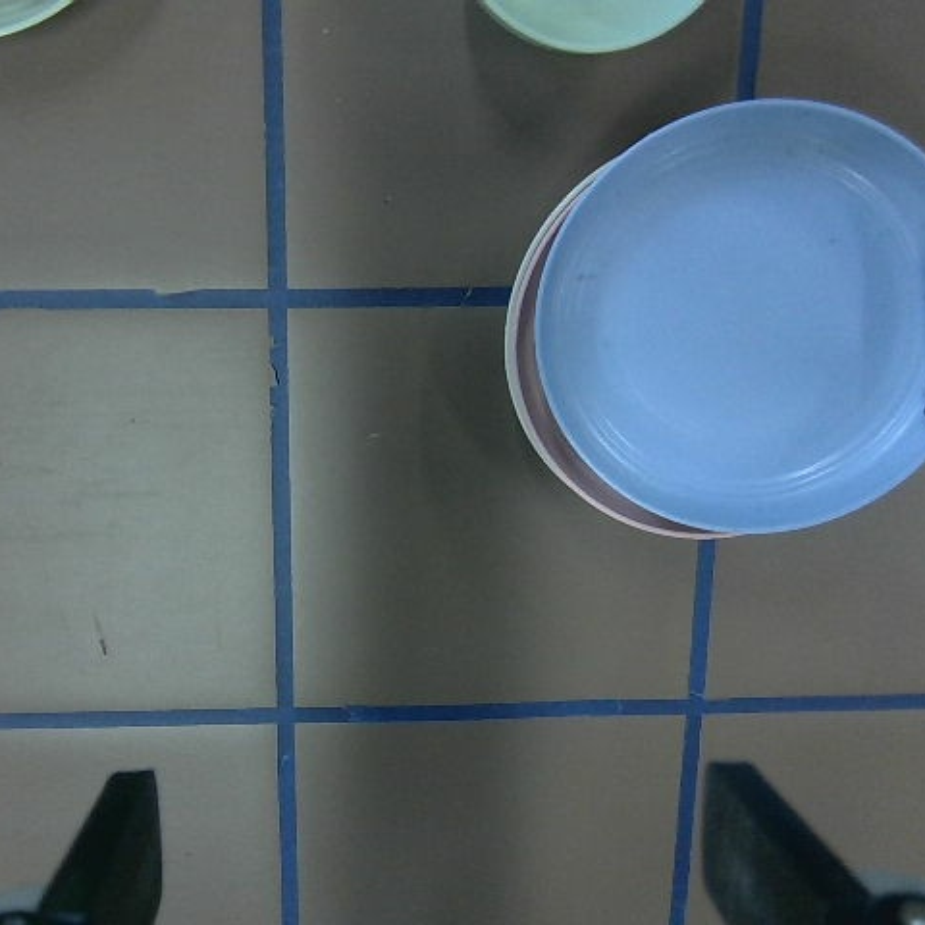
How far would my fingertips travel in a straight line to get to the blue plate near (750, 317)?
About 35.8 centimetres straight-line.
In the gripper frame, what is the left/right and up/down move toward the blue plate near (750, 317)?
Shift 17.9 centimetres right and 9.8 centimetres up.
